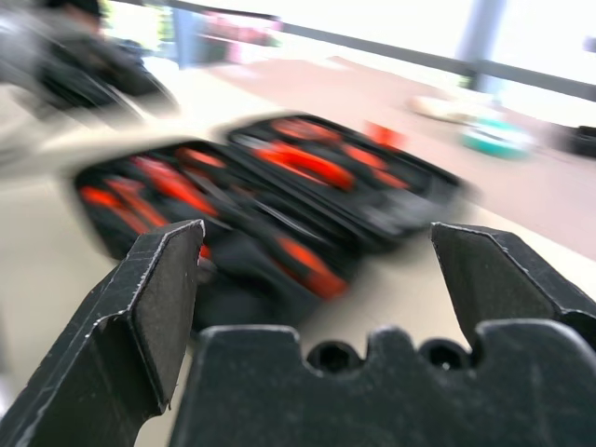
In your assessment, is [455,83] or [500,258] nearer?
[500,258]

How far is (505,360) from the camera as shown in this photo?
4.8cm

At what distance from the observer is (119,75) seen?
0.281 metres

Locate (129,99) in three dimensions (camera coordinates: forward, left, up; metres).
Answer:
(0.294, 0.130, 0.100)

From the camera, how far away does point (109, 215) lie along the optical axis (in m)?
0.282

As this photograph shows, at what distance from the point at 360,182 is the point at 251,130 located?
154mm

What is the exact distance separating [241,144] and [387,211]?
0.175m

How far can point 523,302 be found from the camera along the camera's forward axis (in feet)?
0.216

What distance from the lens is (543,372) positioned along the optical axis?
0.046 metres

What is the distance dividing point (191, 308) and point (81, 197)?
254 millimetres

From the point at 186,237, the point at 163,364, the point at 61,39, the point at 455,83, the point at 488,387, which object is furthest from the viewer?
the point at 455,83

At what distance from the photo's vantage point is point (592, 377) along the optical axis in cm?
4.5

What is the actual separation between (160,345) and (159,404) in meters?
0.012

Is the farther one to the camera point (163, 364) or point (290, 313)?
point (290, 313)

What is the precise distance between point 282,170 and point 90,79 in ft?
0.554

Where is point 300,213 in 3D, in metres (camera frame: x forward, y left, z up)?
(0.296, -0.007, 0.008)

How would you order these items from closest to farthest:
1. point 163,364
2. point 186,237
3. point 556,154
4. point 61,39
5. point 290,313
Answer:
point 163,364 → point 186,237 → point 290,313 → point 61,39 → point 556,154

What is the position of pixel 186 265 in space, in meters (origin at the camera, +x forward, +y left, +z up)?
(0.089, 0.025, -0.010)

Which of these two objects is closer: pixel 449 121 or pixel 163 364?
pixel 163 364

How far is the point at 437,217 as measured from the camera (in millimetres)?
303

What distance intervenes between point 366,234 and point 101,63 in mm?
234

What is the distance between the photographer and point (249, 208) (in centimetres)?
30.1

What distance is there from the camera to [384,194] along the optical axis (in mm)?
329
